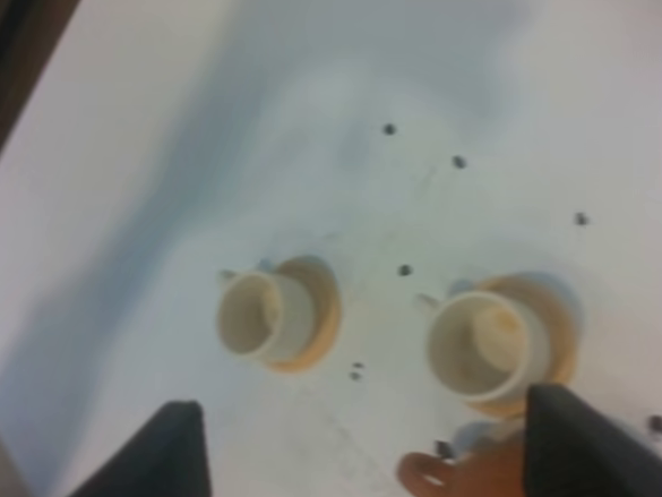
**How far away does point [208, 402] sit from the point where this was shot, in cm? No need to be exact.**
About 48 cm.

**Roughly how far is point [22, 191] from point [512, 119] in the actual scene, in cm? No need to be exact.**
About 48 cm.

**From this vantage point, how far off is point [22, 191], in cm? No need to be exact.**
About 66 cm.

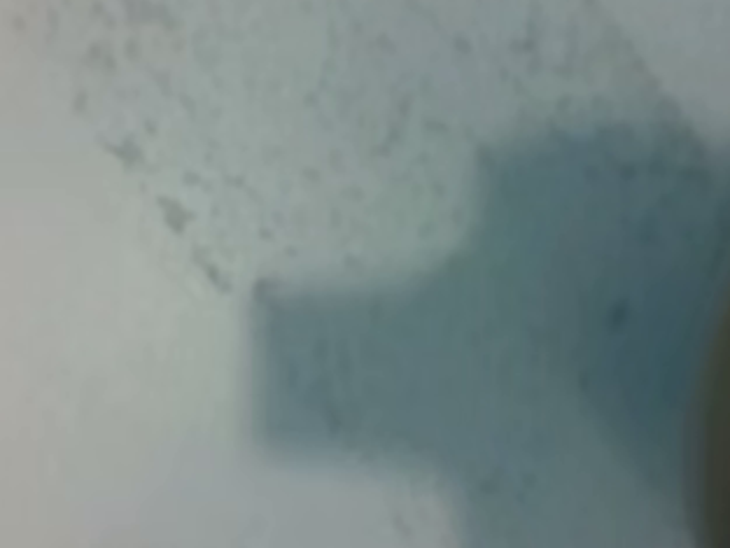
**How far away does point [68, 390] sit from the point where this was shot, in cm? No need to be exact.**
About 18 cm.

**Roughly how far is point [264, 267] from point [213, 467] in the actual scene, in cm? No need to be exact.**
About 3 cm.

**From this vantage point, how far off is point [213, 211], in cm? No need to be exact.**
About 17 cm.

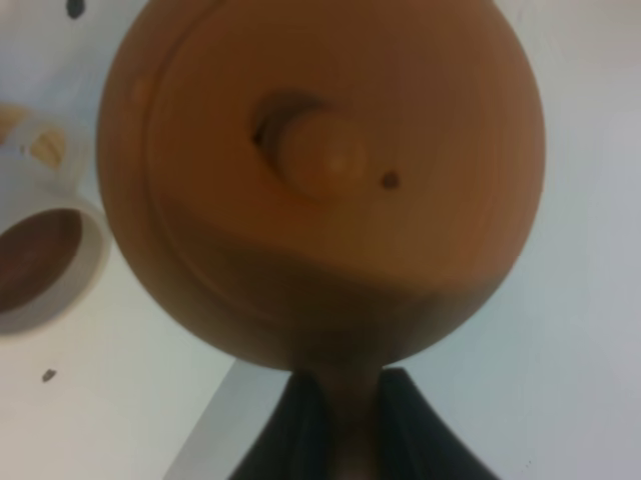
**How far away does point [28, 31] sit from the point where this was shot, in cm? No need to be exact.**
About 19 cm.

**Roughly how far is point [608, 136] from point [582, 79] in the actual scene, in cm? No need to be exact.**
About 4 cm.

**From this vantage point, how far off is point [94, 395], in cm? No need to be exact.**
About 34 cm.

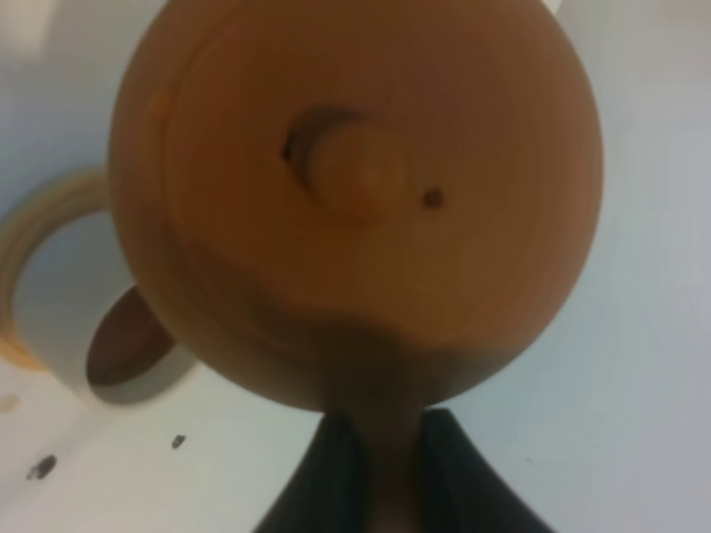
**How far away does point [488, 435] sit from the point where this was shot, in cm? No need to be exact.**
About 48 cm.

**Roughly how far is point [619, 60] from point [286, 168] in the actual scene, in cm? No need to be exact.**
About 35 cm.

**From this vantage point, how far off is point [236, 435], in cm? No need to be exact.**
About 35 cm.

